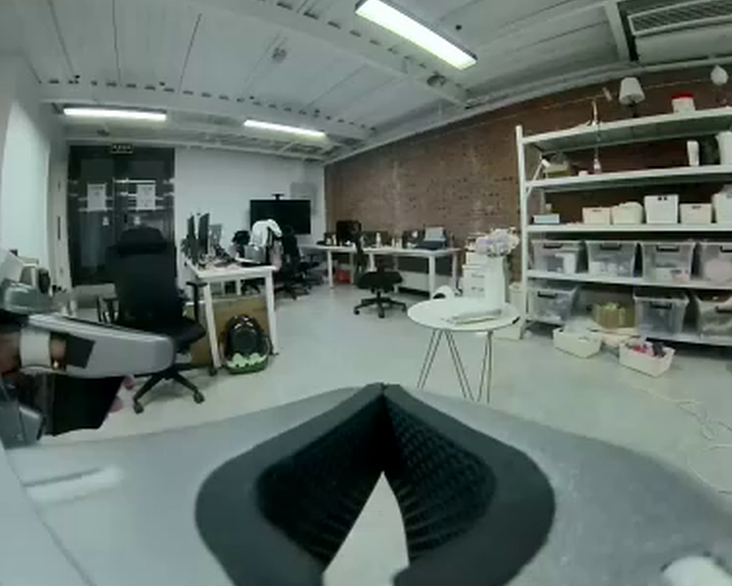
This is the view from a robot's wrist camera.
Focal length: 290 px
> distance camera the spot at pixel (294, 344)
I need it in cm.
274.4
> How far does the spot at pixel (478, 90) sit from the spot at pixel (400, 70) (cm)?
135.1
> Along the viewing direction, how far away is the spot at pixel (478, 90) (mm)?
3092
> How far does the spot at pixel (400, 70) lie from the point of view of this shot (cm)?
244.7
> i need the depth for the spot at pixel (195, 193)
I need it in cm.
459.1
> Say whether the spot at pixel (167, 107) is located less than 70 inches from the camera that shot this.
No.
